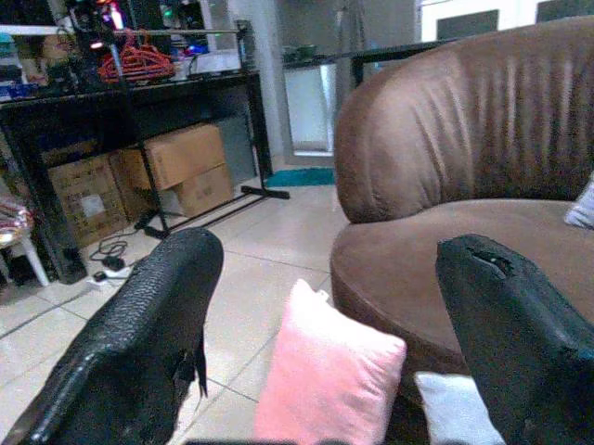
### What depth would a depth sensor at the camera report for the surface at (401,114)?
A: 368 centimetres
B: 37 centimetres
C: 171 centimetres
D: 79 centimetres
D

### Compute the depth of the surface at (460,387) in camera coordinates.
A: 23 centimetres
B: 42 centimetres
B

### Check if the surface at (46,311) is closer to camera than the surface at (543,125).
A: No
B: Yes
A

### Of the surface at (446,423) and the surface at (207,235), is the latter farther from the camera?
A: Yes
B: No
B

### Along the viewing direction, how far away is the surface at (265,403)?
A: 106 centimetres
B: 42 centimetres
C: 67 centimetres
C

